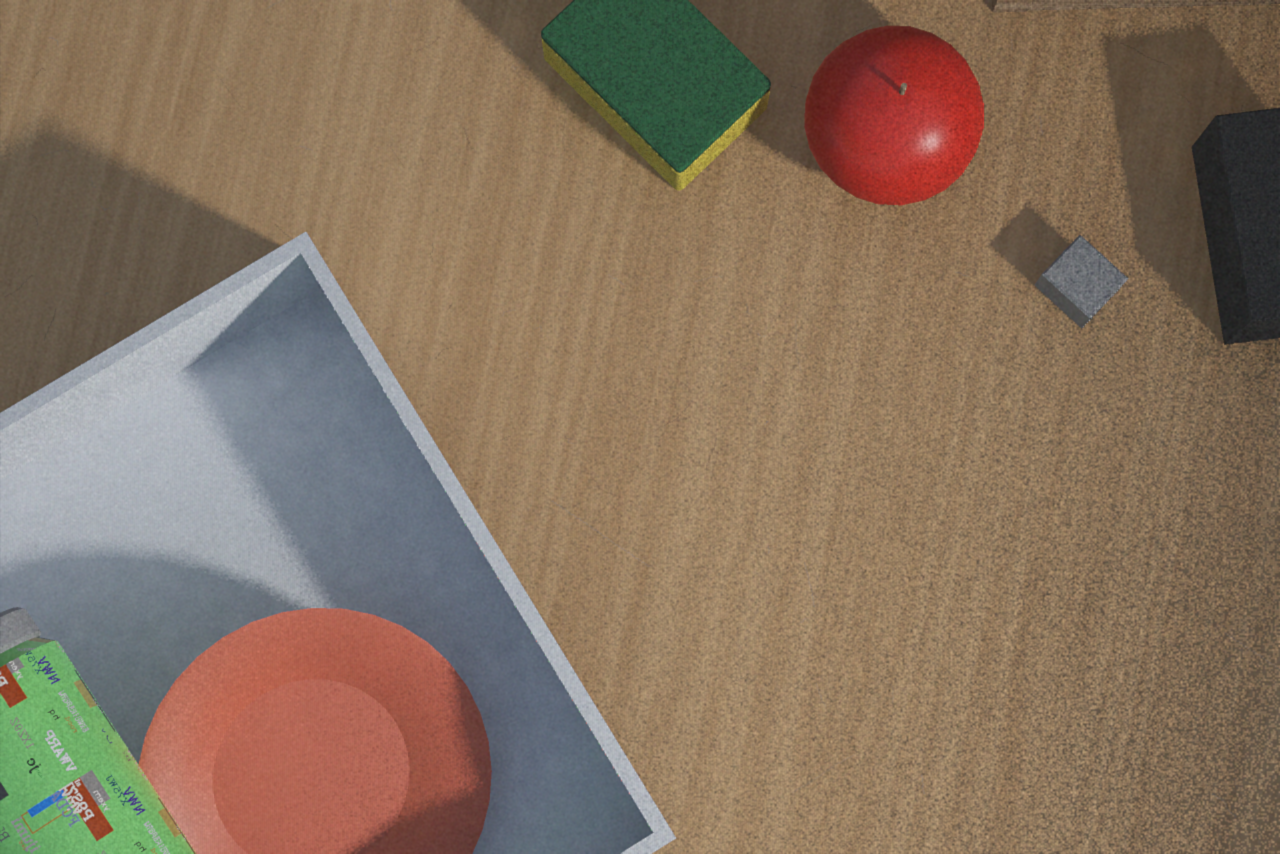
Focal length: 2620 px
Are the camera and the point at column 972, row 90 more than 0.79 m apart? Yes
i need the depth for the sponge near column 658, row 78
Tell me briefly. Approximately 1.164 m.
Estimate the true distance between the sponge near column 658, row 78 and the block near column 1081, row 281. Tell me briefly. Close to 0.209 m.
What distance separates the block near column 1081, row 281 from the camera? Tell me briefly. 1.163 m.
Tell me the distance between the camera and the point at column 275, row 550. Tell me briefly. About 1.167 m from the camera.
distance the point at column 972, row 90 and the point at column 224, row 485
Tell me briefly. roughly 0.375 m
Say the depth of the point at column 224, row 485. Answer in a sentence. The point at column 224, row 485 sits about 1.172 m away.
Estimate the camera's range to the point at column 930, row 400. Tell me briefly. 1.180 m.
